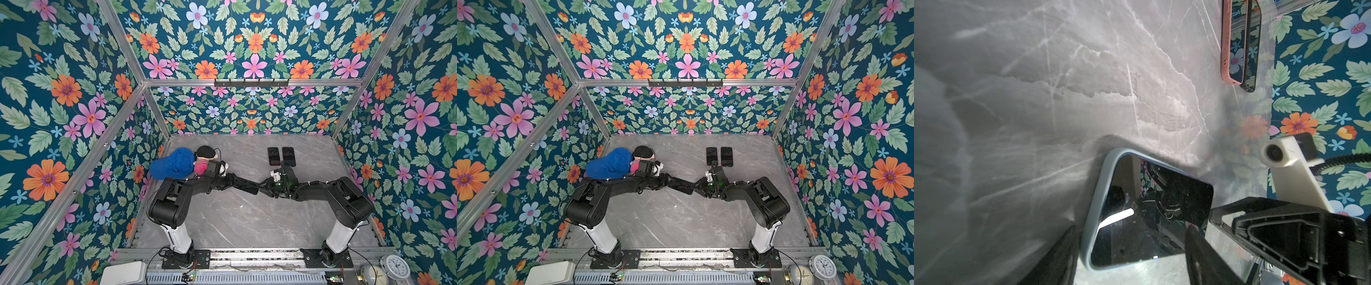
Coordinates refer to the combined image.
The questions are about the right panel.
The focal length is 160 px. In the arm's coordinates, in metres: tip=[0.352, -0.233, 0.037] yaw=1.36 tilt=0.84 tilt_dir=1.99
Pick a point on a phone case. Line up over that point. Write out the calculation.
Phone case: pixel (1094, 197)
Where the gripper would land: (1115, 225)
Offset right in the picture ≈ -0.012 m
Offset up in the picture ≈ 0.019 m
Picture right, in the arm's axes = (cos(yaw), sin(yaw)) = (cos(1.36), sin(1.36)) = (0.209, 0.978)
Picture up, in the arm's axes = (-sin(yaw), cos(yaw)) = (-0.978, 0.209)
Move = offset right × picture right + offset up × picture up = -0.012 × (0.209, 0.978) + 0.019 × (-0.978, 0.209) = (-0.021, -0.008) m
Target = tip + move = (0.352, -0.233) + (-0.021, -0.008) = (0.331, -0.241) m
Length of the move = √((-0.021)² + (-0.008)²) = 0.022 m
Lined up to begin with (within 0.02 m)? 0.022 ≥ 0.02, so no
